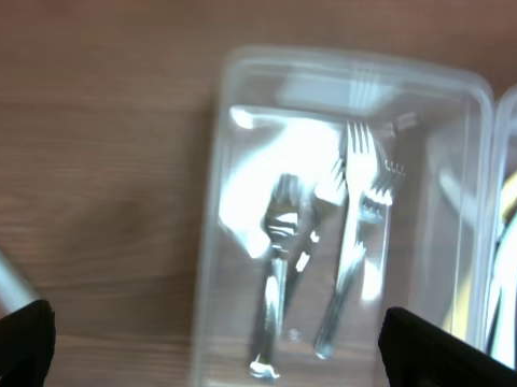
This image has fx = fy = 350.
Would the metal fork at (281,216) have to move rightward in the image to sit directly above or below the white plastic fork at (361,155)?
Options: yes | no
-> yes
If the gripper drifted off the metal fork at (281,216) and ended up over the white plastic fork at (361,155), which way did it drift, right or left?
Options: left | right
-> right
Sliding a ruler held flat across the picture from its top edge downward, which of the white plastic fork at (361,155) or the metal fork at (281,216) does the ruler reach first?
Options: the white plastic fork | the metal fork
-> the white plastic fork
